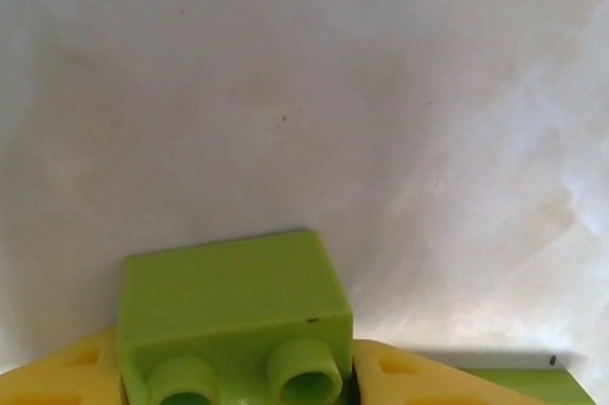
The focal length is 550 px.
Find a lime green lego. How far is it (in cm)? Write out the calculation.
Pixel: (236, 330)
Edges: (119, 363), (351, 363)
Size in the image = 351 − 119 = 232 px
Physical size ≈ 3.2 cm
Distance from the camera = focal length × physical size / size in the image = 550 × 3.2 / 232 = 7.6 cm
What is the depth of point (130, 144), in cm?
7.8
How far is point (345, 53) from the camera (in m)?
0.08
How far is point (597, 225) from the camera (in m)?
0.10
